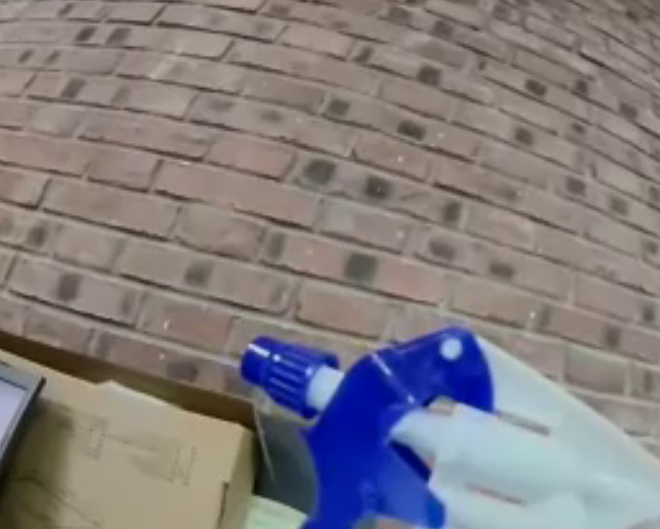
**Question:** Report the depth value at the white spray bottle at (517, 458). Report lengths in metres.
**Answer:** 0.074 metres

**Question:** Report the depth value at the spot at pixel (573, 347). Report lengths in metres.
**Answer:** 0.448 metres

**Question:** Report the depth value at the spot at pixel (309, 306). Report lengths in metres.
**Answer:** 0.500 metres

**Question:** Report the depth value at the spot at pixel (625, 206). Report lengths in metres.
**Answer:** 0.513 metres

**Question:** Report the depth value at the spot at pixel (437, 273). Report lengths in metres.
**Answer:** 0.499 metres

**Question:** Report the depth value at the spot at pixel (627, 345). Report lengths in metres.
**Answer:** 0.440 metres

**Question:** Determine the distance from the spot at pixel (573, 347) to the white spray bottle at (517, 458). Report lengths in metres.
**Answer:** 0.475 metres

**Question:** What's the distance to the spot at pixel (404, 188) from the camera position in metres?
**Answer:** 0.542 metres

